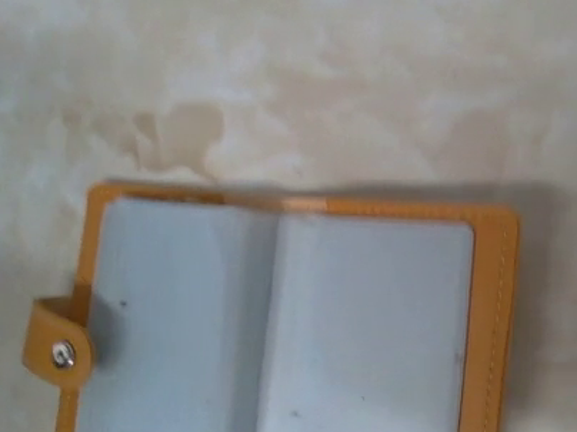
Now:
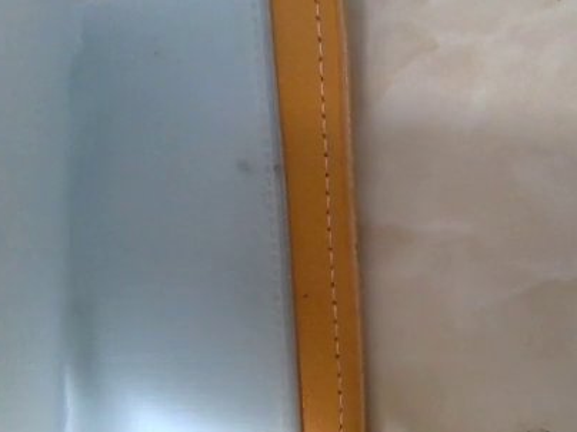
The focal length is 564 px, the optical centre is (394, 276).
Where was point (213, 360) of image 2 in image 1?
[342, 387]
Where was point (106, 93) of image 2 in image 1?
[290, 219]
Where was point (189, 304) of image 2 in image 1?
[330, 352]
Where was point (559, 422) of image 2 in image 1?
out of view
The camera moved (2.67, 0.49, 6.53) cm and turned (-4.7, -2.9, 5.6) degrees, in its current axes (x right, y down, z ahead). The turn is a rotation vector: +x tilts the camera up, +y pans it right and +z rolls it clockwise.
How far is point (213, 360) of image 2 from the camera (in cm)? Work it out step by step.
Same point in image 1: (342, 387)
Lens distortion: small
With the camera's turn undone = (342, 387) rotated by (4.7, 2.9, -5.6) degrees = (380, 342)
Parallax in x = 380 - 213 = 167 px
Pixels from centre = 380 - 394 = -14 px
Depth = (focal length · move right - pixels from centre · move ahead) / parallax = (564 · 2.67 - (-14) · 6.53) / 167 = (1505.88 - (-91.42)) / 167 = 1597.3 / 167 = 9.6 cm
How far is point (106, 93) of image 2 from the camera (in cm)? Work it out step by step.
Same point in image 1: (290, 219)
Lens distortion: small
With the camera's turn undone = (290, 219) rotated by (4.7, 2.9, -5.6) degrees = (311, 182)
Parallax in x = 311 - 106 = 205 px
Pixels from centre = 311 - 394 = -83 px
Depth = (focal length · move right - pixels from centre · move ahead) / parallax = (564 · 2.67 - (-83) · 6.53) / 205 = (1505.88 - (-541.99)) / 205 = 2047.87 / 205 = 10.0 cm
